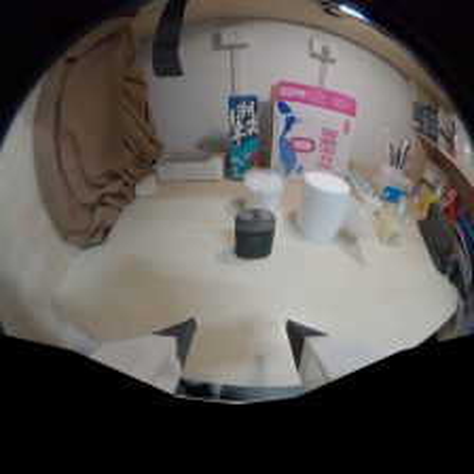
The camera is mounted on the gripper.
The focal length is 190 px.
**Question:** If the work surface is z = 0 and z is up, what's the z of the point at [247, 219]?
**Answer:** about 77 mm

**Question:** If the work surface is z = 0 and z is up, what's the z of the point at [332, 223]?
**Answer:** about 46 mm

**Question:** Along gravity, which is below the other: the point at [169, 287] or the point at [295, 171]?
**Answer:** the point at [169, 287]

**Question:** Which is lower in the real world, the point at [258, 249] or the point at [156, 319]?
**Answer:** the point at [156, 319]

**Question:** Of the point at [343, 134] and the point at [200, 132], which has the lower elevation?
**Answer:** the point at [200, 132]

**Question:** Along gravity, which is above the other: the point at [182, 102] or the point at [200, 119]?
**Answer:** the point at [182, 102]

